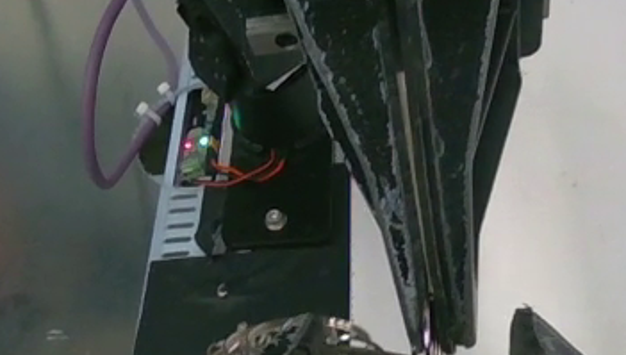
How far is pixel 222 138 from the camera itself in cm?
55.5

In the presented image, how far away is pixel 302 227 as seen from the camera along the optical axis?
49.2cm

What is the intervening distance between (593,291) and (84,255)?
1.049 ft

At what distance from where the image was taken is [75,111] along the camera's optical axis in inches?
23.54

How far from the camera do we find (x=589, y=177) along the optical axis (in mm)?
485

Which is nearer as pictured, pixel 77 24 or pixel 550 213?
pixel 550 213

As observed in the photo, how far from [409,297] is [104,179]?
0.411 metres

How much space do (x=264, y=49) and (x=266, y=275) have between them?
13.7 cm

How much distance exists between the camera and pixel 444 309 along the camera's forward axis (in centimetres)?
16.8

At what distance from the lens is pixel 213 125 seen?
566 millimetres

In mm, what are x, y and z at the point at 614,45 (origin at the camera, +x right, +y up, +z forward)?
(223, 98, 552)

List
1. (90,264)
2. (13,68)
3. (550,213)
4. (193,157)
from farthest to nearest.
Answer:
(13,68) > (193,157) > (90,264) > (550,213)

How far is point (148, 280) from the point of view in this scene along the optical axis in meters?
0.493

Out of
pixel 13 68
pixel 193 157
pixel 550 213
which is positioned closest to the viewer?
pixel 550 213

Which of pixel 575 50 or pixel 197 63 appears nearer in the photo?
pixel 197 63

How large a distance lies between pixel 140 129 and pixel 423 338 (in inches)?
16.91

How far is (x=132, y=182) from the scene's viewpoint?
1.794 feet

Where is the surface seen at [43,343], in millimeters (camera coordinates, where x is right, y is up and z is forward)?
(-159, -100, 480)

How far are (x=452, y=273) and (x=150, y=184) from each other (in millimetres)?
402

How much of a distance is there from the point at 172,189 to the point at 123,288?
0.077m

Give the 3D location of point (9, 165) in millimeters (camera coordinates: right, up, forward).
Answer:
(-208, 7, 575)

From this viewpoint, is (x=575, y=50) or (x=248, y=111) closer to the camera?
(x=248, y=111)

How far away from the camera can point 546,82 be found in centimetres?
54.0
